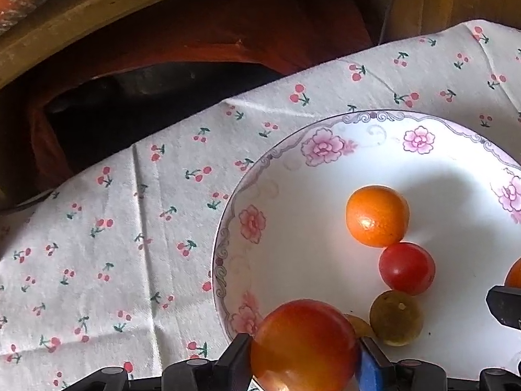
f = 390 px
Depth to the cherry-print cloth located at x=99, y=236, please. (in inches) 9.8 inches or so.
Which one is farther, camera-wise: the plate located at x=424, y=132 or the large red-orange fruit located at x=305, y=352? My answer is the plate.
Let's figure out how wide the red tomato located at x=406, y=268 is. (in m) 0.030 metres
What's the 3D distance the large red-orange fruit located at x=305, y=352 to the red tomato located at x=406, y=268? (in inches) Around 3.1 inches.
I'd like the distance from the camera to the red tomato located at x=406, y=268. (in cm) Around 18.6 centimetres.
